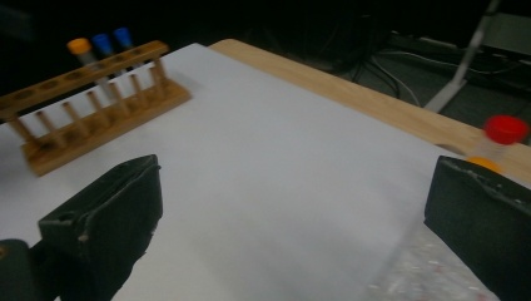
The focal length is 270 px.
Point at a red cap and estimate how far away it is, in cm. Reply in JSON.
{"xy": [506, 128], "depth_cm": 18.4}
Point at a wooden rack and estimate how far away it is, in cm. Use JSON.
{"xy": [50, 149], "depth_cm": 36.9}
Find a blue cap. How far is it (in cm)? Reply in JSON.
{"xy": [100, 39], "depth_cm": 36.6}
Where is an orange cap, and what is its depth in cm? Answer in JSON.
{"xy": [78, 45], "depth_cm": 34.7}
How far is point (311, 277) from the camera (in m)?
0.243
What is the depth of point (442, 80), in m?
1.559
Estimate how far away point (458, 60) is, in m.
1.664
